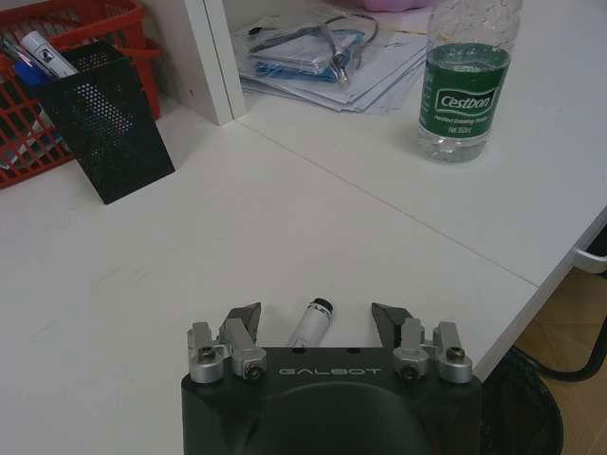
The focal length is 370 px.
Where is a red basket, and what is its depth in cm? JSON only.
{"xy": [32, 149], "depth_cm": 37.0}
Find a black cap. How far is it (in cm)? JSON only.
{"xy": [319, 300], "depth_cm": 22.5}
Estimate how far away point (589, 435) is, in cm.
79.1
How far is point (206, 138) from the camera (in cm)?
40.2
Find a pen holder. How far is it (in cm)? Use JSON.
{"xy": [98, 108], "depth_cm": 29.2}
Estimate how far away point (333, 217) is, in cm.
29.3
